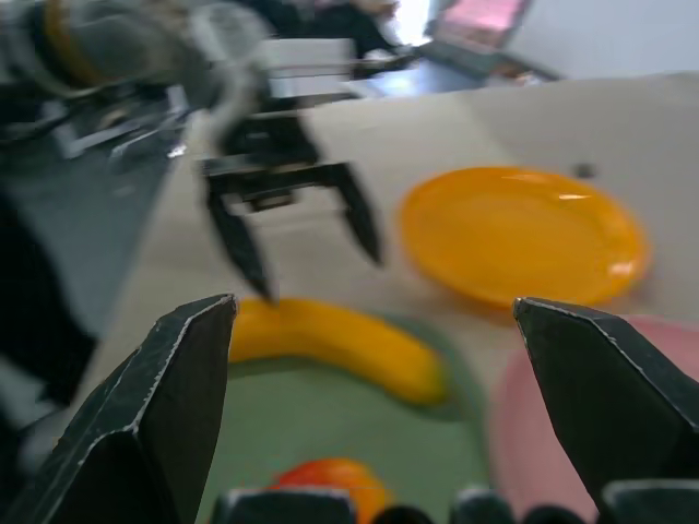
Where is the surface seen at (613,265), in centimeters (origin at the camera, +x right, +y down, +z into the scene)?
(21.2, 0.3, 33.7)

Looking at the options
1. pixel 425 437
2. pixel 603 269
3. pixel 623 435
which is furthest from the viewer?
pixel 603 269

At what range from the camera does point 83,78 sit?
30.3cm

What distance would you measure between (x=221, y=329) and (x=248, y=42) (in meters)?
0.219

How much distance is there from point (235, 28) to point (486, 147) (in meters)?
0.363

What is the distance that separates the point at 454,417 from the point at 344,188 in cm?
15.9

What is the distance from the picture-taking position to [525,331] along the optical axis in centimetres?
9.7

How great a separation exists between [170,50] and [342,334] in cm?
21.8

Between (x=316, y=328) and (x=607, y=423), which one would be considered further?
(x=316, y=328)

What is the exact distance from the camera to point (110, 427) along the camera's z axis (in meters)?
0.057

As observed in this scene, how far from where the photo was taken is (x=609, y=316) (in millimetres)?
76

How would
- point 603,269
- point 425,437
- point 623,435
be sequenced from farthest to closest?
point 603,269 → point 425,437 → point 623,435

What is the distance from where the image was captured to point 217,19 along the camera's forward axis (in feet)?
0.847

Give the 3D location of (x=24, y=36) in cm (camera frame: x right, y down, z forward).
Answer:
(-21.5, -15.2, 28.7)

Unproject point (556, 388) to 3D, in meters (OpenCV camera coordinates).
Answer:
(0.042, 0.025, 0.085)

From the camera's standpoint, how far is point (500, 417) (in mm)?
236

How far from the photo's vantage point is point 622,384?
67 millimetres

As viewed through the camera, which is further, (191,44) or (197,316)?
(191,44)

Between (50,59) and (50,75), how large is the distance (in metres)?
0.014

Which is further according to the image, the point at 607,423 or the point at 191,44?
the point at 191,44

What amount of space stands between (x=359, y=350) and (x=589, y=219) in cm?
25.8

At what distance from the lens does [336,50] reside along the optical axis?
233mm

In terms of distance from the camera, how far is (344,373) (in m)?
0.275
